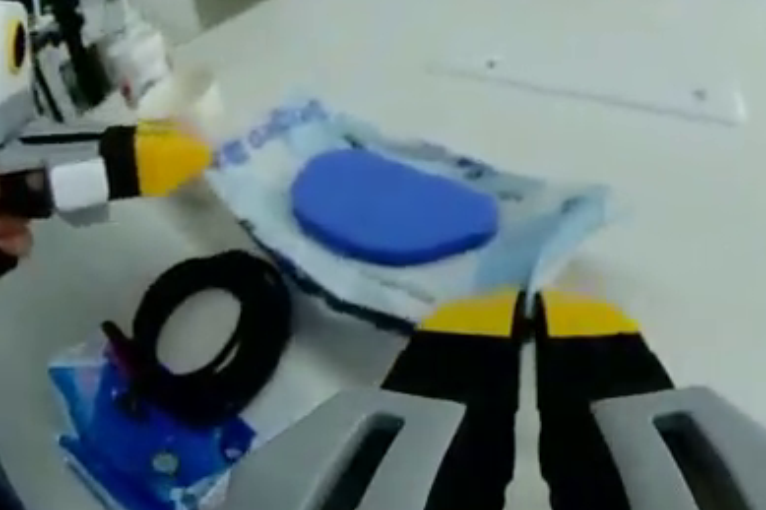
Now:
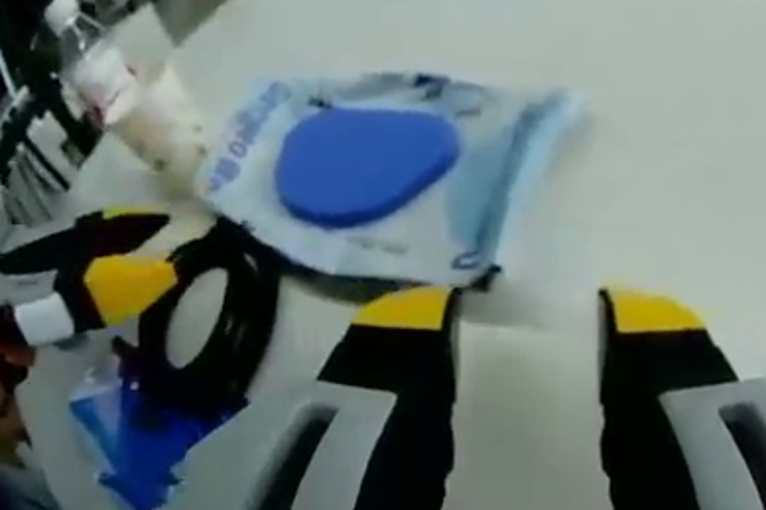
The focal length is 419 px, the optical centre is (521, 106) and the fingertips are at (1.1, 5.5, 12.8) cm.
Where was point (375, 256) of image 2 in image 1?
[397, 297]
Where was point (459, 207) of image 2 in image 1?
[493, 277]
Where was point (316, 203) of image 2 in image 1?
[335, 228]
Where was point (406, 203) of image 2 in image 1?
[437, 260]
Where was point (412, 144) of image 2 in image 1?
[449, 210]
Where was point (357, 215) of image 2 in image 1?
[381, 254]
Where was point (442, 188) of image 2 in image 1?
[477, 255]
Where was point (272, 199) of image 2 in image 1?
[283, 207]
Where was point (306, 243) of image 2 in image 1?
[315, 260]
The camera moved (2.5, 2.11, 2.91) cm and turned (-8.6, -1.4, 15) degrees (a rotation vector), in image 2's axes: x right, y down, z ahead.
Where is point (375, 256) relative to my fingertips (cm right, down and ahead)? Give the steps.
Same point in image 1: (397, 297)
Lens distortion: large, but it has little effect on this depth
With the camera's turn undone = (397, 297) rotated by (8.6, 1.4, -15) degrees = (457, 247)
Parallax in x = 457 - 375 = 82 px
Pixels from centre = 457 - 521 = -64 px
Depth = (focal length · move right - pixels from centre · move ahead) / parallax = (419 · 2.5 - (-64) · 2.91) / 82 = (1047.5 - (-186.24)) / 82 = 1233.74 / 82 = 15.0 cm
Right of the camera ≈ -5.8 cm
Down from the camera ≈ 5.9 cm
Offset = (right, down, depth) - fingertips = (-5.8, 5.9, 15.0) - (1.1, 5.5, 12.8) = (-6.9, 0.4, 2.2) cm
Would closing now pinch that exact spot? no
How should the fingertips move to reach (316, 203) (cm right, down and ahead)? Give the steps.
Same point in image 1: (335, 228)
Lens distortion: too large to triangulate
Depth by eye ≈ 17.6 cm
Right of the camera ≈ -9.6 cm
Down from the camera ≈ 4.6 cm
Offset = (right, down, depth) - fingertips = (-9.6, 4.6, 17.6) - (1.1, 5.5, 12.8) = (-10.7, -0.9, 4.8) cm
Would closing now pinch that exact spot? no
